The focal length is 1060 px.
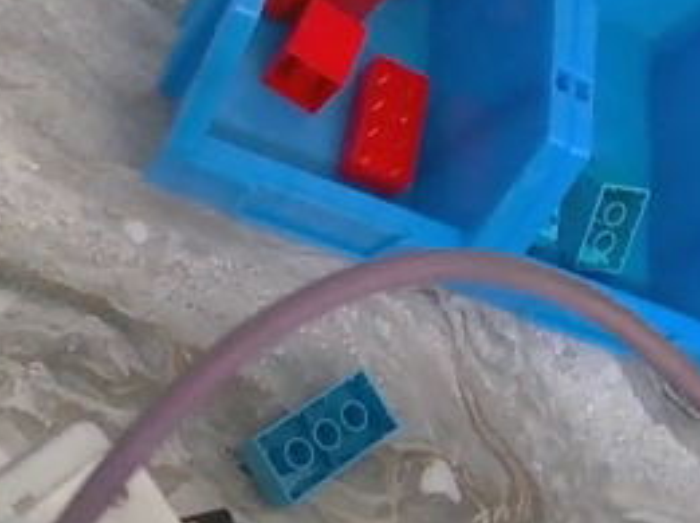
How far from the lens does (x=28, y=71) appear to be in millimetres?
457

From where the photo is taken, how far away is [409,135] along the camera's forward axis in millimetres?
516

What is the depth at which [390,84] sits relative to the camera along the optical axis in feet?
1.705

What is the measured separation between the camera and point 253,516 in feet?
1.440

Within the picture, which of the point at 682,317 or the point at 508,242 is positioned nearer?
the point at 508,242

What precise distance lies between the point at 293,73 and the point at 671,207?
0.744 ft

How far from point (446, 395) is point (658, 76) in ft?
0.859

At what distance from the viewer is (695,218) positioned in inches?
22.31

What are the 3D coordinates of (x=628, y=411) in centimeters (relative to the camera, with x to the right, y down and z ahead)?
(14.4, 7.8, 55.7)

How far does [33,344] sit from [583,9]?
27.6cm

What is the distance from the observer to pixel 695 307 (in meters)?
0.542

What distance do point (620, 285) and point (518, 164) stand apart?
15.9cm

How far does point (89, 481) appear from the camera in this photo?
23.4 centimetres

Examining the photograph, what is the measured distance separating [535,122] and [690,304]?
16.1 cm

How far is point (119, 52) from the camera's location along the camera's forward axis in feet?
1.584

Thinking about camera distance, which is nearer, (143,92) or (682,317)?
(143,92)

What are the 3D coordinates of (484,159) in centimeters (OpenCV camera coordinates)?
(5.9, -4.5, 47.2)

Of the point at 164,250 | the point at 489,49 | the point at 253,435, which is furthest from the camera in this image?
the point at 489,49

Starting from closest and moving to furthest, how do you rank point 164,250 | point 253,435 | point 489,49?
point 253,435
point 164,250
point 489,49

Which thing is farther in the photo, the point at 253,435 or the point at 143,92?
the point at 143,92

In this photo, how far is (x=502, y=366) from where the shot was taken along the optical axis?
1.733ft

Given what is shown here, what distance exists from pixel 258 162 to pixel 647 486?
0.270 meters

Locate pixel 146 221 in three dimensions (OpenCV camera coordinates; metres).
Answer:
(-0.090, -0.018, 0.461)
